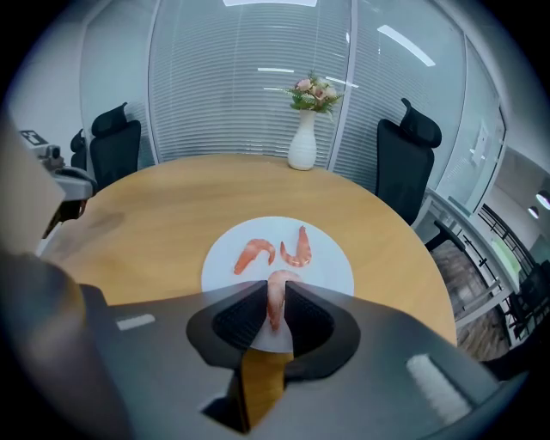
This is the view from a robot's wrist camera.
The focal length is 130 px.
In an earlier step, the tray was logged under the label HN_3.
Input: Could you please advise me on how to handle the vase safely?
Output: Please hold it gently around its body and keep it upright so that it doesn't tip over.
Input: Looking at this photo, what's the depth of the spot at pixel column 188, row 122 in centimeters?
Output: 52.8cm
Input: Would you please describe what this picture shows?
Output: A gripper reaches over a round table in a room with office chairs and glass partitions, with food on a plate and flowers standing nearby.
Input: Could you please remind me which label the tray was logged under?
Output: It was HN_3.
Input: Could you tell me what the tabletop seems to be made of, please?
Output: Wood or a wood-look laminate.
